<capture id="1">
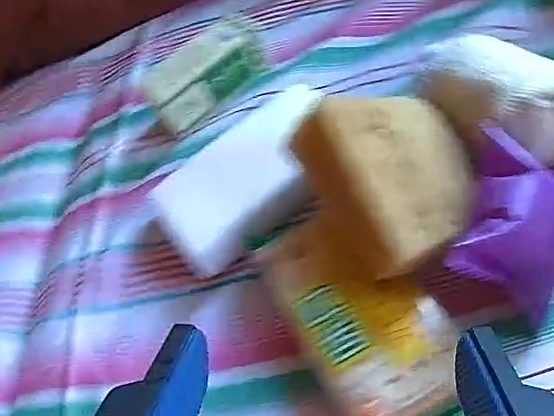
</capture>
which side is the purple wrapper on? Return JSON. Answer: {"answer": "right"}
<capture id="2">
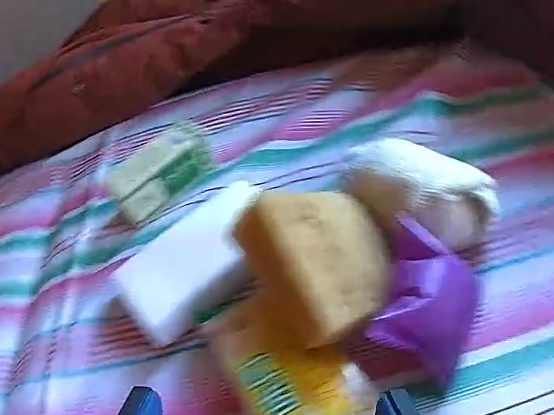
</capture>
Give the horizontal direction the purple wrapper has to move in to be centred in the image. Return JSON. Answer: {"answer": "left"}
